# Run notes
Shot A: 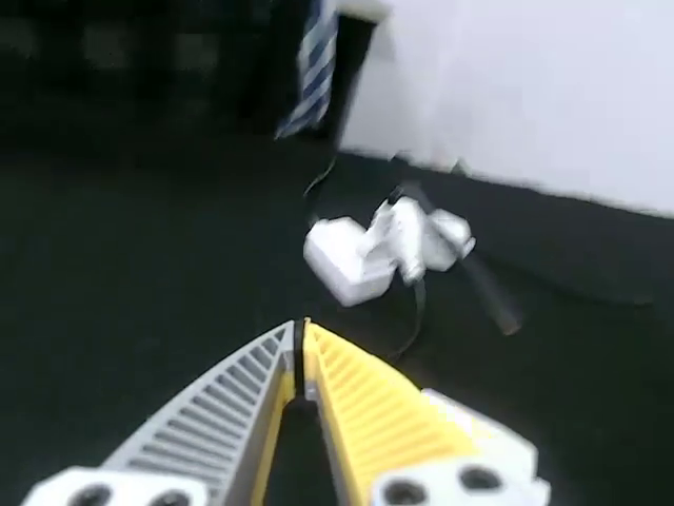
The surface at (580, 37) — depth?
Roughly 106.4 cm
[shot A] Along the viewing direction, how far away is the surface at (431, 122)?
Roughly 171.4 cm
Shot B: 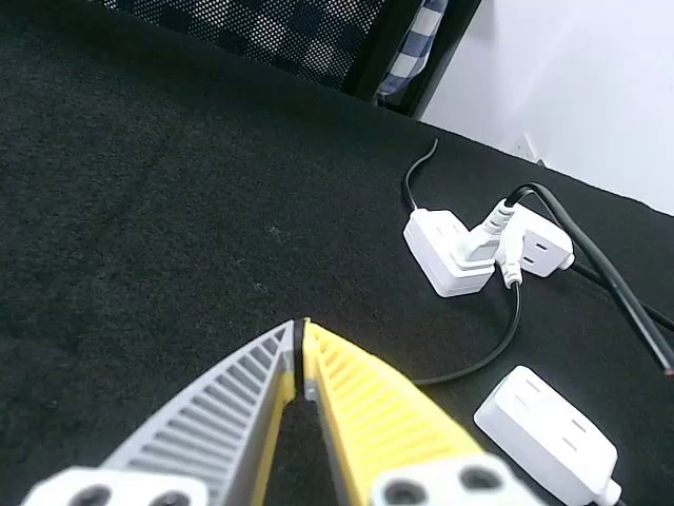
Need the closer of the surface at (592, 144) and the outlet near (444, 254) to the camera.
The outlet near (444, 254)
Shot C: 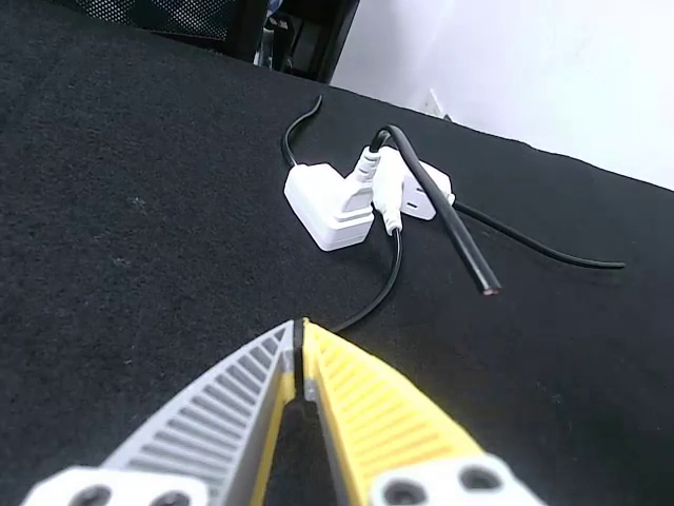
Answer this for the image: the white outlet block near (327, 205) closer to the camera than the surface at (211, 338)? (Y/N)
N
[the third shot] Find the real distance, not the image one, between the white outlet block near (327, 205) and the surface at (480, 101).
Roughly 126.2 cm
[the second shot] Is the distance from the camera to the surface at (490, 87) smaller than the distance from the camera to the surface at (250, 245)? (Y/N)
N
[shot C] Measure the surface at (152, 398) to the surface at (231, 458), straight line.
Roughly 9.1 cm
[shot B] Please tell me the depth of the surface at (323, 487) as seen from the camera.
Roughly 16.3 cm
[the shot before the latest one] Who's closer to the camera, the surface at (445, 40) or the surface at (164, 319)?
The surface at (164, 319)
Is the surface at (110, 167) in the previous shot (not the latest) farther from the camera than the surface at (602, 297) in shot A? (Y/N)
N
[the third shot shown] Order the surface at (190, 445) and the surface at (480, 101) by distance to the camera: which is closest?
The surface at (190, 445)
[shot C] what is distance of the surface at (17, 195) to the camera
Roughly 20.5 cm
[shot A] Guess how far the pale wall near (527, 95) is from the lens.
Roughly 123.1 cm
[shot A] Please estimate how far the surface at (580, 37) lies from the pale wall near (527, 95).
Roughly 19.1 cm
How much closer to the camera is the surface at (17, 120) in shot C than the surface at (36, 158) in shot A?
4.8 cm
